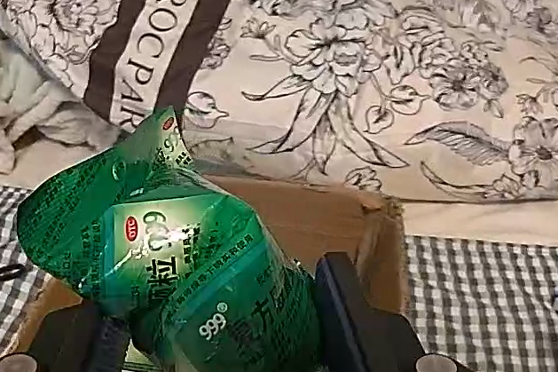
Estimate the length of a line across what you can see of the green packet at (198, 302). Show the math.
Real size ≈ 3.0 cm
Opposite edges: (142, 350), (274, 239)
Size in the image = √((274 - 142)² + (350 - 239)²) = 172 px
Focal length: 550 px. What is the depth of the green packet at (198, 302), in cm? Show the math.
Depth = focal length × real size / size in the image = 550 × 3.0 / 172 = 9.6 cm
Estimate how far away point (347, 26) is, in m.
0.66
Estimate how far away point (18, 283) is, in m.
0.52
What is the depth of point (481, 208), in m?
0.63
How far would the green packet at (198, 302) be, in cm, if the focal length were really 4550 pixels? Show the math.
Depth = focal length × real size / size in the image = 4550 × 3.0 / 172 = 79.4 cm
